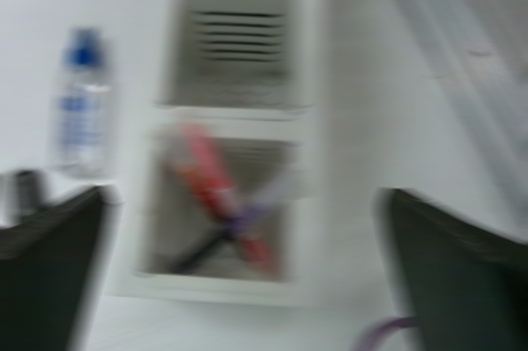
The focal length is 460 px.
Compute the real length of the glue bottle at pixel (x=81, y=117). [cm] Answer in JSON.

{"answer_cm": 13.1}

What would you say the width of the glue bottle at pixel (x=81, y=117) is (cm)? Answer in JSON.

{"answer_cm": 3.9}

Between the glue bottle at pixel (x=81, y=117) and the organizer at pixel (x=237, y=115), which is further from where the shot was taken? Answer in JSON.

{"answer": "glue bottle"}

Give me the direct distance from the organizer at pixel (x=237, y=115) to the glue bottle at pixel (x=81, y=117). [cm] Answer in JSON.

{"answer_cm": 17.6}

